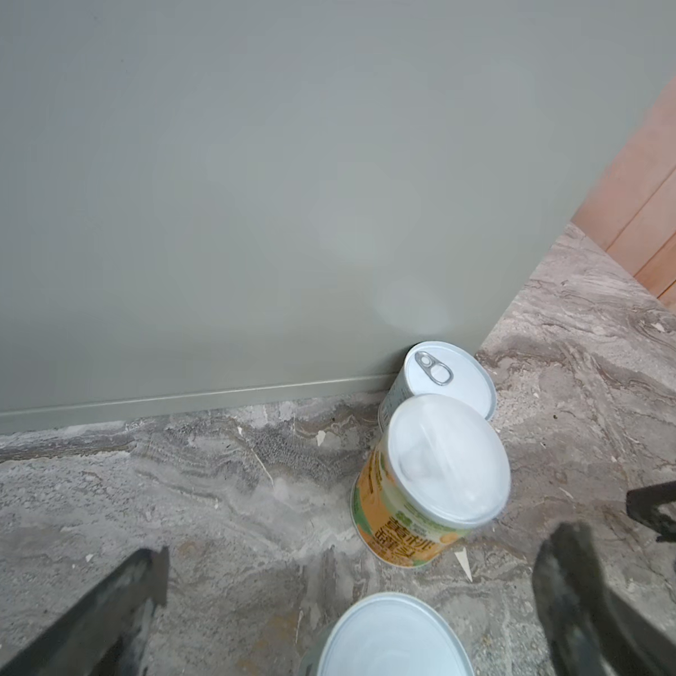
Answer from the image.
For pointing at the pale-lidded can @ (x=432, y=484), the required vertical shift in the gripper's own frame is down.
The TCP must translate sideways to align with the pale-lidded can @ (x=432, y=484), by 5 cm right.
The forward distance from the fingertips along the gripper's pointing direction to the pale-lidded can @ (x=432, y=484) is 9 cm.
